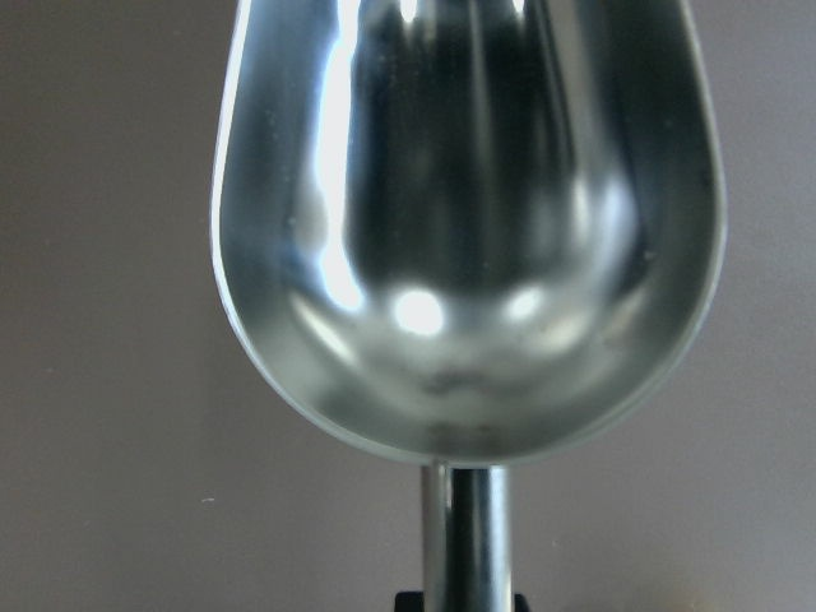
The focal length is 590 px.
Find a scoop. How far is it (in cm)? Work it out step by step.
Position in the image: (468, 216)
Edges: (225, 306), (706, 306)
Apparent span = 706 - 225 = 481 px
True span ≈ 11.1 cm
Distance from the camera = focal length * true span / apparent span = 590 * 11.1 / 481 = 13.6 cm
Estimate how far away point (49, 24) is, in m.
0.24
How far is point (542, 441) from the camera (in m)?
0.12
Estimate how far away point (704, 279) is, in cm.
15.3
